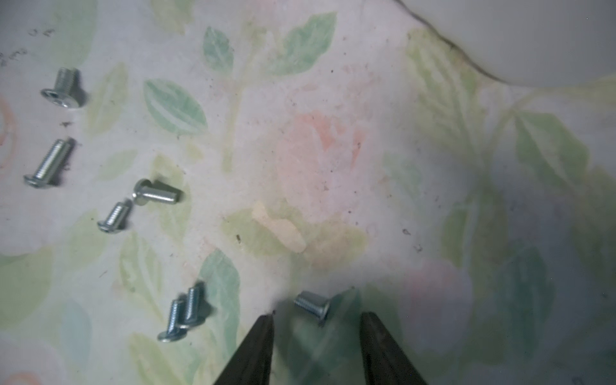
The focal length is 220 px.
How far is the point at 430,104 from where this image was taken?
96mm

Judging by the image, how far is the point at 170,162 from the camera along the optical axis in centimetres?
10.5

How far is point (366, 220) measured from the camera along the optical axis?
98 millimetres

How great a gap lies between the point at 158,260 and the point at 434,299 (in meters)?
0.13

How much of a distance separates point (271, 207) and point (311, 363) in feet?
0.23

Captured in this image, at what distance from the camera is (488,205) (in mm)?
94

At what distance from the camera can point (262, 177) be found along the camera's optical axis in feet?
0.34

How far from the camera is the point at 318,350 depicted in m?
0.10

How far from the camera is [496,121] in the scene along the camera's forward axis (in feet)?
0.31

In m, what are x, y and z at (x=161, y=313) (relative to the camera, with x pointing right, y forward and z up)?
(-0.073, 0.106, -0.053)

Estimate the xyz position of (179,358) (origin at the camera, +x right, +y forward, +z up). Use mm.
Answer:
(-63, 105, -73)

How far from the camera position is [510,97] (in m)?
0.09

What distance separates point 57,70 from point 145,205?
0.07 m

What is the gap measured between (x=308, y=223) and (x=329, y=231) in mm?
11

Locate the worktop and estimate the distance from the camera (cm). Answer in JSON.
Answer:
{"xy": [332, 150], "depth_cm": 10.0}
